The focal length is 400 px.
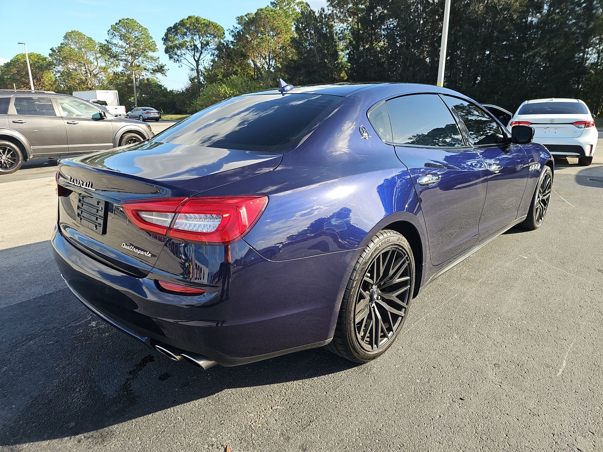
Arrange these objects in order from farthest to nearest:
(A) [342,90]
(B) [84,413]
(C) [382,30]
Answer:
(C) [382,30], (A) [342,90], (B) [84,413]

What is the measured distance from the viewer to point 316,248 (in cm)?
188

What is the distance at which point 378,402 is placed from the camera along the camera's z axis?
2.09m

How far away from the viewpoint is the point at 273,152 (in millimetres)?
2064

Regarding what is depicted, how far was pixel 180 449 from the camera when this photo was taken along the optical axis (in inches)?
70.7

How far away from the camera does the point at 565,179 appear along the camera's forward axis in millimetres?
8023

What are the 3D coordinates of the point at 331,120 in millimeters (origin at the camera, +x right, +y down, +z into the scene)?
(168, -601, 2268)

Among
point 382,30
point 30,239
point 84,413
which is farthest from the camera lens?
point 382,30

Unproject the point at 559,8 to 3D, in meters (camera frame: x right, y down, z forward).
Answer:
(19.38, -16.38, 30.03)

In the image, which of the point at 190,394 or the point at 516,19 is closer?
the point at 190,394

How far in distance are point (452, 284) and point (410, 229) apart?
123 cm

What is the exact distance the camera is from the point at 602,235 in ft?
15.4

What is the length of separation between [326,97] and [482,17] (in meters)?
36.1

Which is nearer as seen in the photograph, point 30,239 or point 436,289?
point 436,289

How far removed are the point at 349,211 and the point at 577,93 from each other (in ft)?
124

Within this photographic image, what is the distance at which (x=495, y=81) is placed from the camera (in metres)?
32.7

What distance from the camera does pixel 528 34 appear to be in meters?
31.1

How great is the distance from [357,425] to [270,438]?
42 cm

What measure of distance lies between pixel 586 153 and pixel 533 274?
6.85m

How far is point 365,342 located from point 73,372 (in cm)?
168

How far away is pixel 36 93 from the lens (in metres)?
9.35

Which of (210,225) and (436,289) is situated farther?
(436,289)

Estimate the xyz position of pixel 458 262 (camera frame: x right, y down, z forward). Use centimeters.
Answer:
(124, 29, 315)
